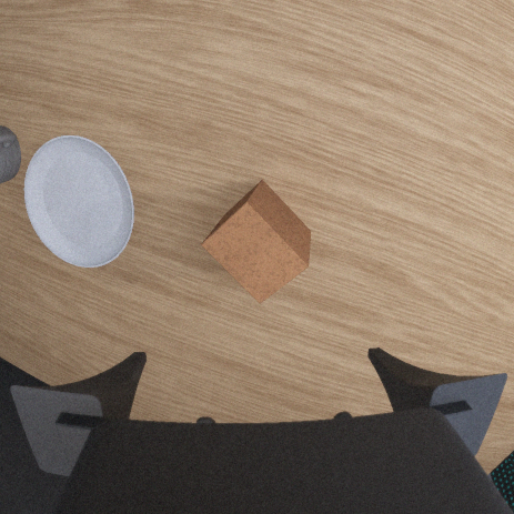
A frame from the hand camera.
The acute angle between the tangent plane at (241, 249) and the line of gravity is 90 deg.
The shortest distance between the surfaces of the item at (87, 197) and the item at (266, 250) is 4 in.
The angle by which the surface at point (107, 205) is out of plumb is 90 deg.
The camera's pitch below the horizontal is 65 deg.
